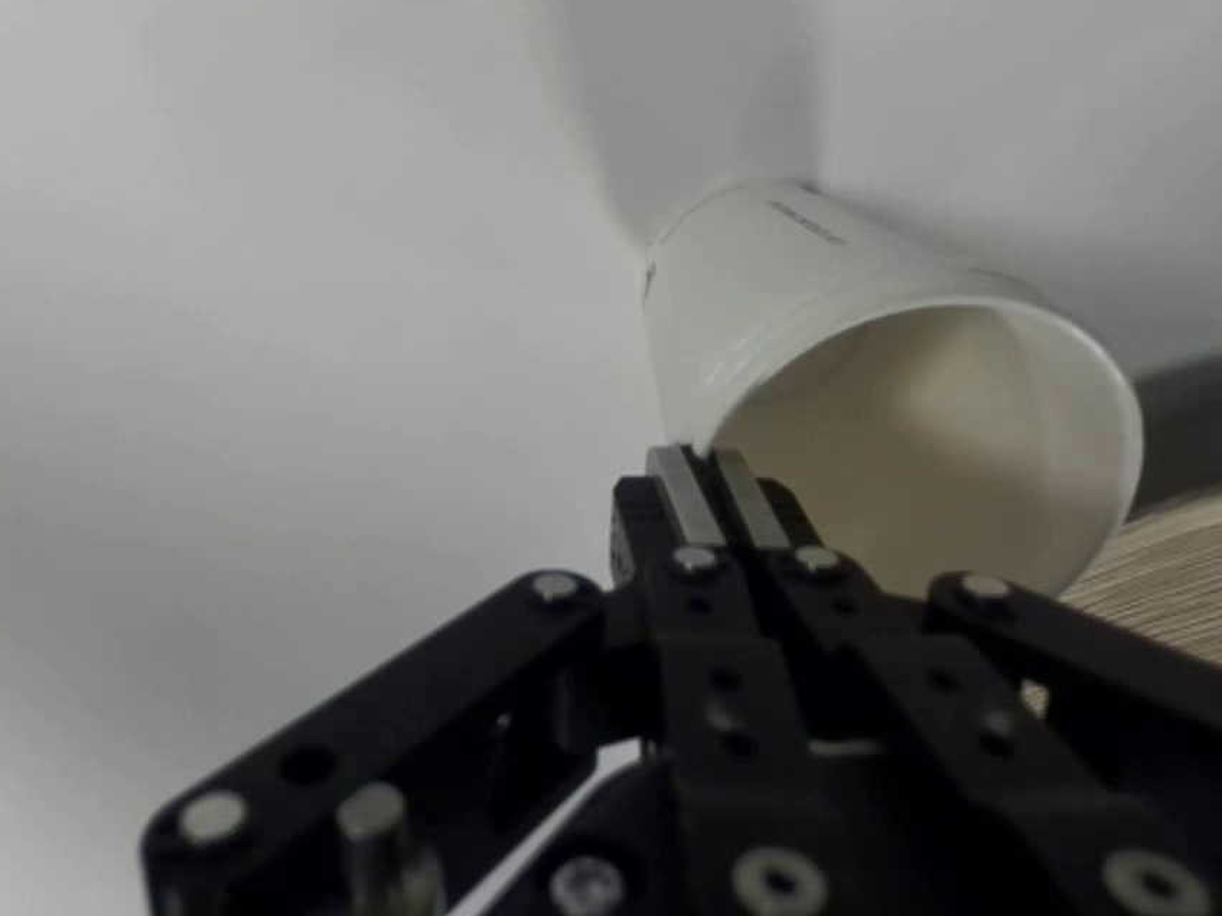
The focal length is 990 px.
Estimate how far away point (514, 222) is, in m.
0.26
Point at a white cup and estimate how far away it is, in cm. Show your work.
Pixel: (879, 411)
Opposite edges: (656, 231), (1106, 540)
Size in pixels = sqrt((1106 - 656)**2 + (540 - 231)**2) = 546 px
True size ~ 12.9 cm
Depth = focal length * true size / size in pixels = 990 * 12.9 / 546 = 23.4 cm
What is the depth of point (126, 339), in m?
0.28
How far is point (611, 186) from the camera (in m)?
0.26
